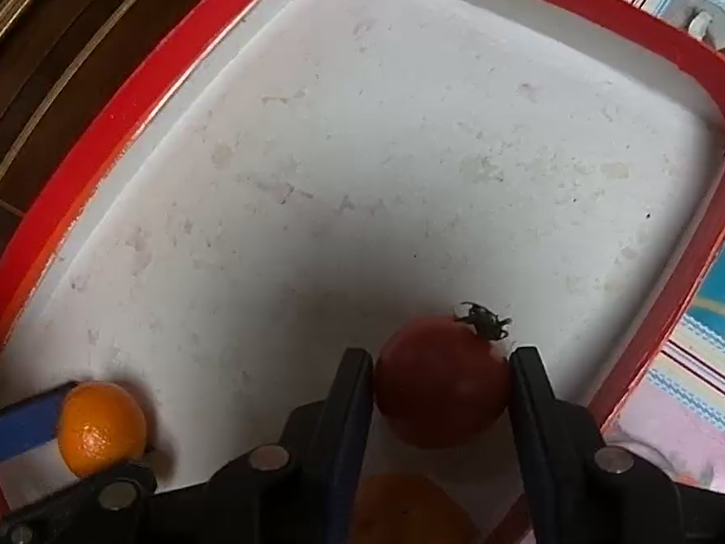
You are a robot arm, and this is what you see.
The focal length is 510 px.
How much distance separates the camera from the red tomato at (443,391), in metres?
Around 0.104 m.
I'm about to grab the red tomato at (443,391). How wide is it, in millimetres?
29 mm wide.
